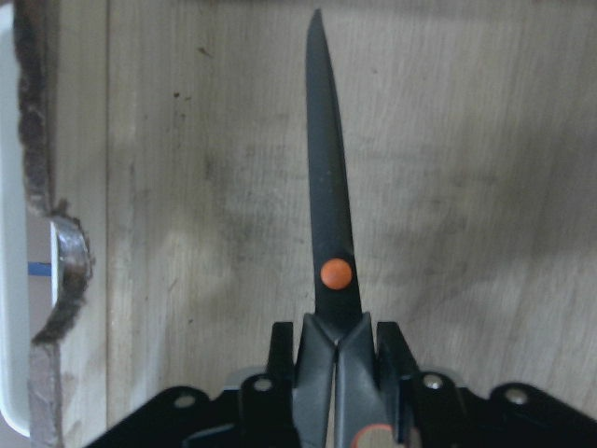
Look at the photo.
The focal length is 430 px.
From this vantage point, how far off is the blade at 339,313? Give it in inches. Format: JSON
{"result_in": 5.6}
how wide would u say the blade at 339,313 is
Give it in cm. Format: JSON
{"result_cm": 1.3}
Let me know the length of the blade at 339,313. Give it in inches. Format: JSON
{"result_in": 4.4}
